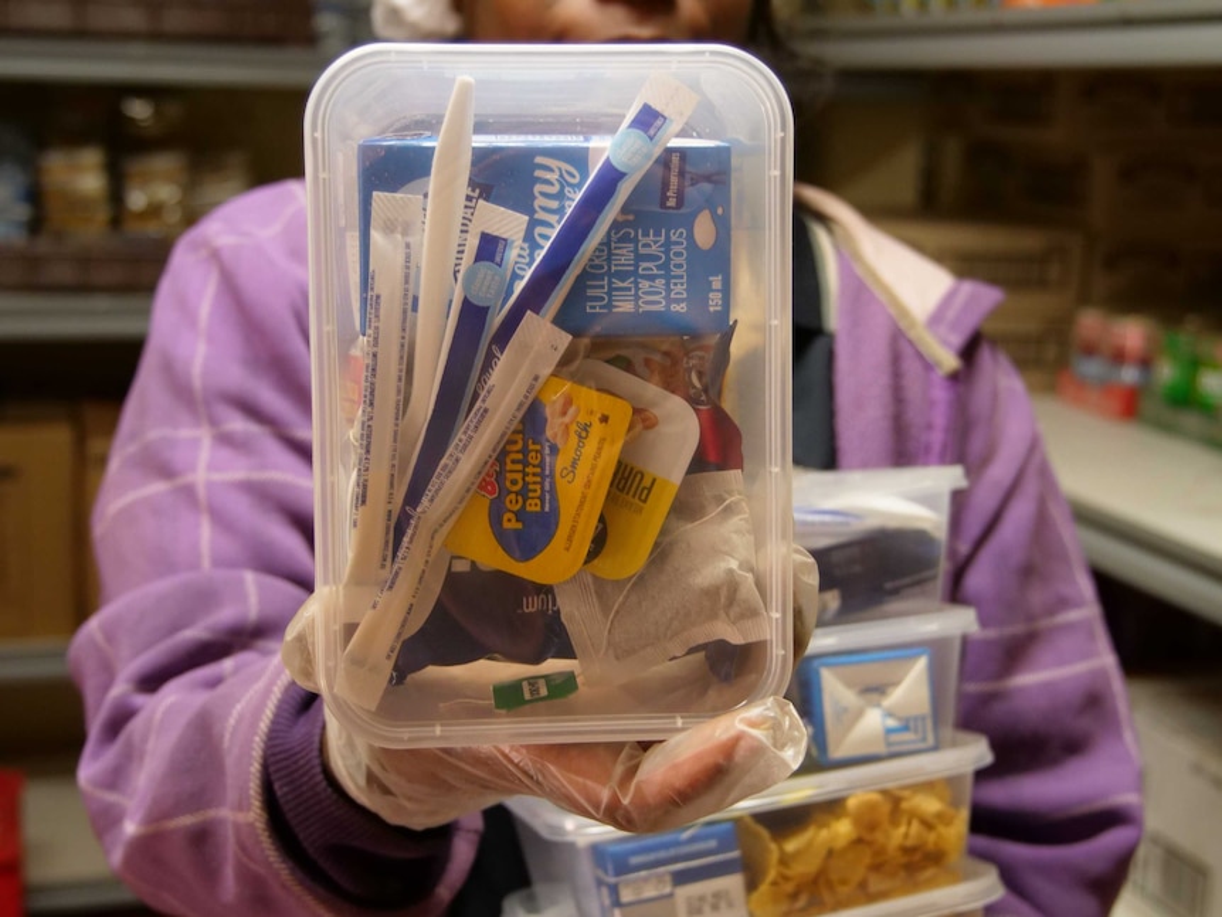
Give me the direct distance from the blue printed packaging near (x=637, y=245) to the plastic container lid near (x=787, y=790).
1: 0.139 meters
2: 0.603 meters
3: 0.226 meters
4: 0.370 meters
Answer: 3
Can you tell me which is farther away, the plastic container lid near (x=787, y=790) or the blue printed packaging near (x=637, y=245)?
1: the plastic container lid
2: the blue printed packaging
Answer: 1
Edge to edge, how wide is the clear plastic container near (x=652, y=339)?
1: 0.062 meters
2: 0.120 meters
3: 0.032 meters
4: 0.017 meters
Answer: 2
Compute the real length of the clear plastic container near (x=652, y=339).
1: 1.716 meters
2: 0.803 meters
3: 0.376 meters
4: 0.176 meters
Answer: 4
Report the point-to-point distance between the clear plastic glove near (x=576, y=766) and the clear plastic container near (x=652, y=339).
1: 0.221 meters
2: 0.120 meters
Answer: 2
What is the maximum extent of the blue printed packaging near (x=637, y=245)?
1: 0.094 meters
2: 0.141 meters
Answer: 1
